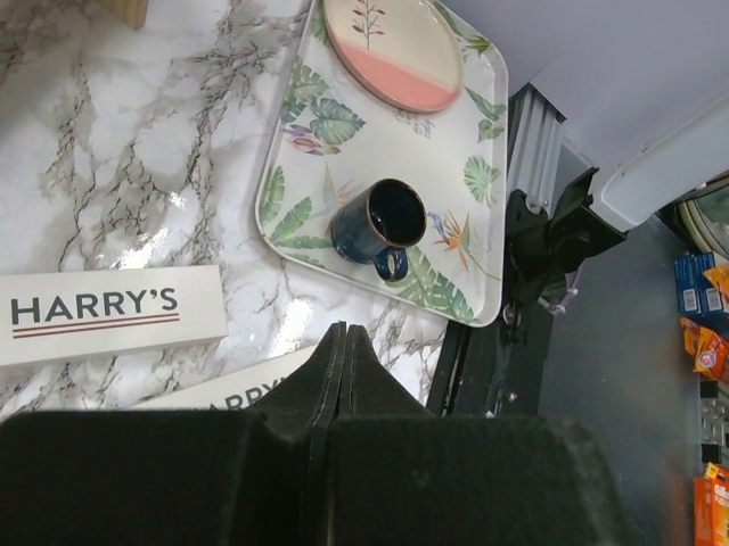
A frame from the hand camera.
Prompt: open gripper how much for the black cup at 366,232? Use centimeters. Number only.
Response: 7.4

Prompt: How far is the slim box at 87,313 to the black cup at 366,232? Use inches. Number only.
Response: 8.4

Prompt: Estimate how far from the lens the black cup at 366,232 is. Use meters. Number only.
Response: 0.382

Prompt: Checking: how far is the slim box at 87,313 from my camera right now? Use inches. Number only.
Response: 11.5

